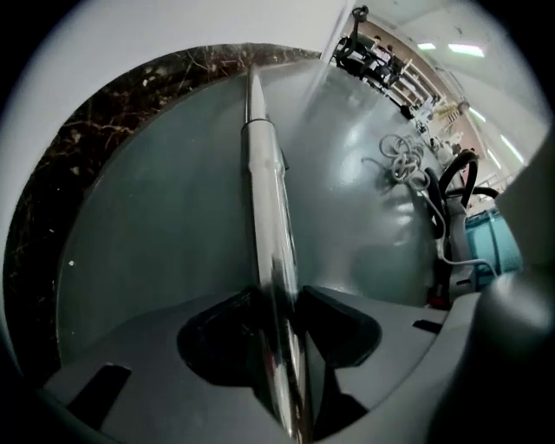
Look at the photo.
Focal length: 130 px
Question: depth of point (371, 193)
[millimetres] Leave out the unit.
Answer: 203

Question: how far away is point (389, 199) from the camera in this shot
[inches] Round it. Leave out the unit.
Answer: 8

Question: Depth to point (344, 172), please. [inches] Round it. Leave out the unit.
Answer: 8

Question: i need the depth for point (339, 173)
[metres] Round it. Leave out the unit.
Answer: 0.20

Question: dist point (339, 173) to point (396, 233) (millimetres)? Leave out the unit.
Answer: 153

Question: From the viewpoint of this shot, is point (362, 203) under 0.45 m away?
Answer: Yes

